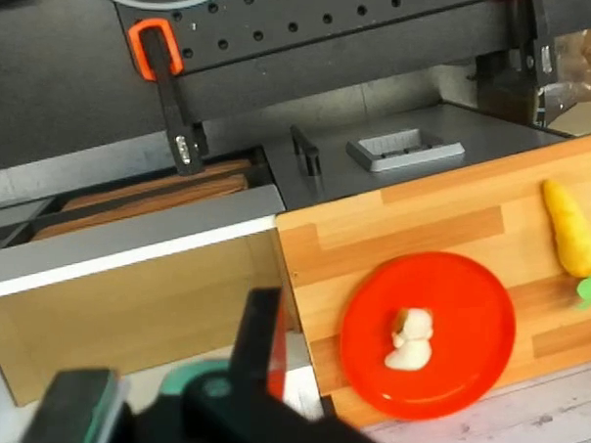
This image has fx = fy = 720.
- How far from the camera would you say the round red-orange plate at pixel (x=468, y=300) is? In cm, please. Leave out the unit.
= 72.3
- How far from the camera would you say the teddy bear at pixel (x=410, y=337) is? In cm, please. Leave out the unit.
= 71.4
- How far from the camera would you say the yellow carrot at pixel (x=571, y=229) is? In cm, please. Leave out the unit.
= 68.2
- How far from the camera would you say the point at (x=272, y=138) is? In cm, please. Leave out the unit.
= 123.7
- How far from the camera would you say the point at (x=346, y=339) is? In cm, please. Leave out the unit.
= 72.5
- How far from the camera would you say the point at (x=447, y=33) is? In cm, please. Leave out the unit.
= 52.9
